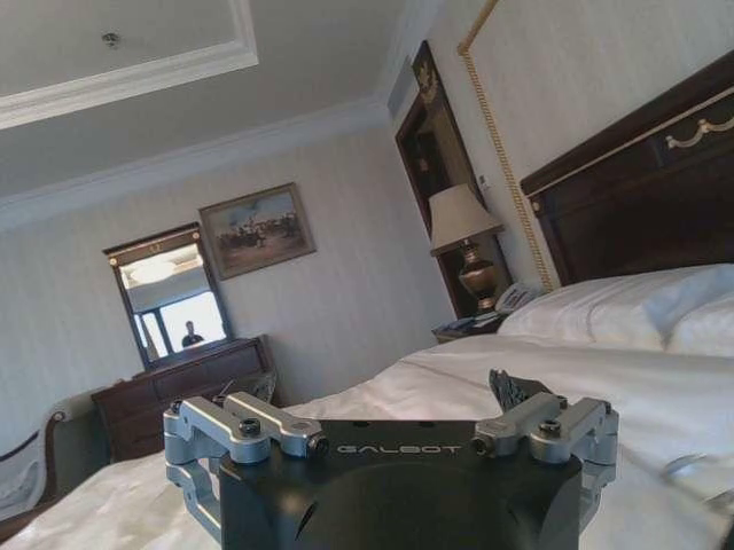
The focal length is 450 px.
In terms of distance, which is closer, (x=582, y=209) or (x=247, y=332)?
(x=582, y=209)

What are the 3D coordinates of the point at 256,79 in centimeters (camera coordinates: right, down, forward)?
(-69.8, -131.8, 296.7)

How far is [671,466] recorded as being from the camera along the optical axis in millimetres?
475

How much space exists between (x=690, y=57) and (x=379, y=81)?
2667mm

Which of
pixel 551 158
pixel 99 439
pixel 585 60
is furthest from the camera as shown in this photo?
pixel 99 439

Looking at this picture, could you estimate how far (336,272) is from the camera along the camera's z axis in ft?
12.105

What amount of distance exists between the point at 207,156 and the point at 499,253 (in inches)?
95.92

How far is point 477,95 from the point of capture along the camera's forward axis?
233.8 centimetres

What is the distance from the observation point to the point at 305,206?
3.701 meters

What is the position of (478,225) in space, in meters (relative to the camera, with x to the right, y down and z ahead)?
(0.615, -0.277, 2.354)

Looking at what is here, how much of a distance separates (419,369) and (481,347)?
0.186 metres

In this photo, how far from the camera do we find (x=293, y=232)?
366.9 cm

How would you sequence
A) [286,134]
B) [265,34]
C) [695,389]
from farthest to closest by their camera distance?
[286,134] → [265,34] → [695,389]

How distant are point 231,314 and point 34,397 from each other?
154.2cm

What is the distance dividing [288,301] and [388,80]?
191.9 centimetres

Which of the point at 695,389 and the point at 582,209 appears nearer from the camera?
the point at 695,389

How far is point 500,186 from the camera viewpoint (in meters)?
2.406

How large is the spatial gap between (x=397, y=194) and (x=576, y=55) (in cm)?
227.1

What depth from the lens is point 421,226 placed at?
12.524ft

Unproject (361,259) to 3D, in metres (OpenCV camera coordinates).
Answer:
(0.003, -0.152, 3.726)

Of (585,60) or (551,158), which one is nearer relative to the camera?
(585,60)

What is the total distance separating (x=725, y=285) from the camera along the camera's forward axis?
1148mm

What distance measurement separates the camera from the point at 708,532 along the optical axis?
38.2 centimetres
